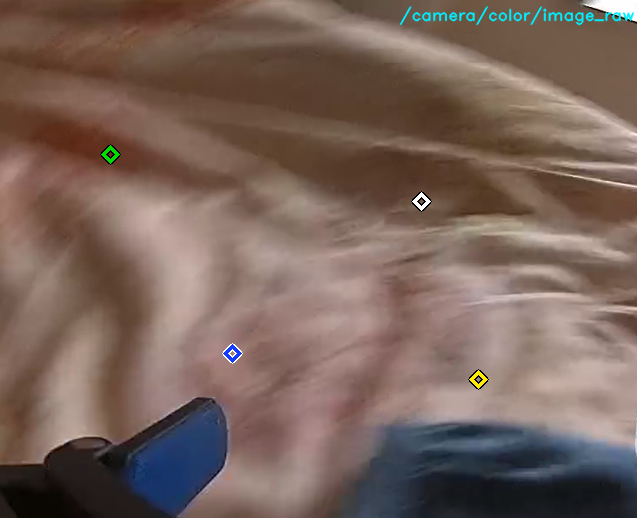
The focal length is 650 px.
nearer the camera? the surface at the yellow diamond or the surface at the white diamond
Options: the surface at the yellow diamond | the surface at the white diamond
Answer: the surface at the yellow diamond
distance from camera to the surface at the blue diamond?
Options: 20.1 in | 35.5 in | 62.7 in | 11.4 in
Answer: 11.4 in
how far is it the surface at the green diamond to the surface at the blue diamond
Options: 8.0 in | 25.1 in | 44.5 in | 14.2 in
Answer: 8.0 in
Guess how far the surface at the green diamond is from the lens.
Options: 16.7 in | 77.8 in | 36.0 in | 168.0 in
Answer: 16.7 in
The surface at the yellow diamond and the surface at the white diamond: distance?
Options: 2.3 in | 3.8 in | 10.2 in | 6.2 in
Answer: 6.2 in
